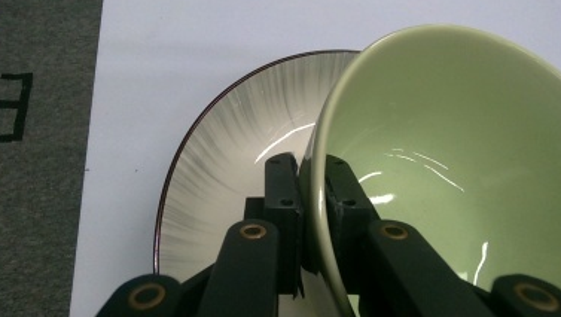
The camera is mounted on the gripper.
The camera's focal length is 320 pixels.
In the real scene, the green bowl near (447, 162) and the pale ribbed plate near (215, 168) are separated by 4 in, point to point.
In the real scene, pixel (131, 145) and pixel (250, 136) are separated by 2 in, point to point.
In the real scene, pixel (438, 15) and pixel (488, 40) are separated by 7 in, point to point.
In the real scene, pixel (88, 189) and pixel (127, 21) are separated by 4 in, point to point.
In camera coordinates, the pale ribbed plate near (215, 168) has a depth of 5 in.
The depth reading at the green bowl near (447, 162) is 6 in.
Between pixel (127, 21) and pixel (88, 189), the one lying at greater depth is pixel (127, 21).
